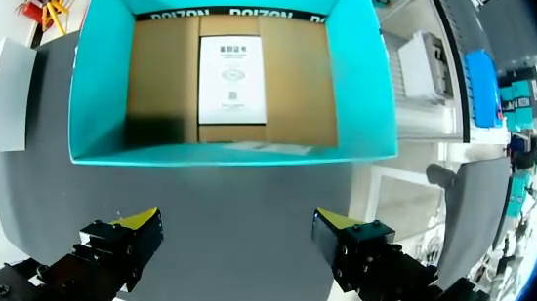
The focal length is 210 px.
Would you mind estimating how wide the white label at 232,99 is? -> 112 mm
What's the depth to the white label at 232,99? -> 346 mm
